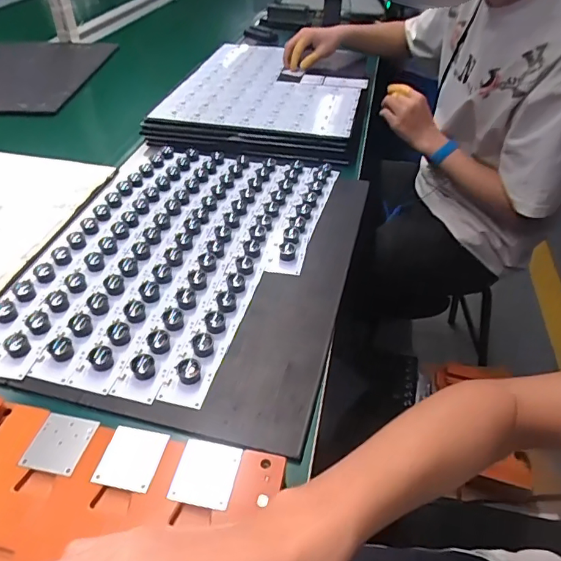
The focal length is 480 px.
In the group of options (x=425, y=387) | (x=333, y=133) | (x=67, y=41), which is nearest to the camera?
(x=333, y=133)

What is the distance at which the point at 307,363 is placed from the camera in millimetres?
481

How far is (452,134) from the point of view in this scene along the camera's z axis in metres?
0.885

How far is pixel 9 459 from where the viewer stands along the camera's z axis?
1.205 ft

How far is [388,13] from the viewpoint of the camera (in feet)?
5.581

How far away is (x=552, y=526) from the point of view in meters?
0.835

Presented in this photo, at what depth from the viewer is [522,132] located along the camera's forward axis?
2.491 feet

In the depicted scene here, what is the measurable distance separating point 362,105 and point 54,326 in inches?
28.94

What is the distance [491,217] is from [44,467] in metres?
0.825

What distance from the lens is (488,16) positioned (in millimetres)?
849

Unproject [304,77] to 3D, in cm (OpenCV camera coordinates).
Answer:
(4.9, -42.3, 100.4)

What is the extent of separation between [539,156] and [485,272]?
0.276 meters

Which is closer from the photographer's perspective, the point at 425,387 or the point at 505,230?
the point at 505,230

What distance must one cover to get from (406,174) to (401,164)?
27 millimetres

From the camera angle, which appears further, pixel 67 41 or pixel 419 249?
pixel 67 41

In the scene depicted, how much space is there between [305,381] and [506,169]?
0.554 m

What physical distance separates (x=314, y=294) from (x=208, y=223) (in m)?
0.188

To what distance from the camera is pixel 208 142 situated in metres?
0.834

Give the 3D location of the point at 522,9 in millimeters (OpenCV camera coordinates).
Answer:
(386, -433, 768)

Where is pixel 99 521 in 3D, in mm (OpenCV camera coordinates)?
(-126, 168, 335)

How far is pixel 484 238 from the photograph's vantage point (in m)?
0.910

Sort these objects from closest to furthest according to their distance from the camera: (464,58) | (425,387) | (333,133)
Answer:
(333,133) → (464,58) → (425,387)

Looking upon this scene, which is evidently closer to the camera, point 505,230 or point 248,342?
point 248,342
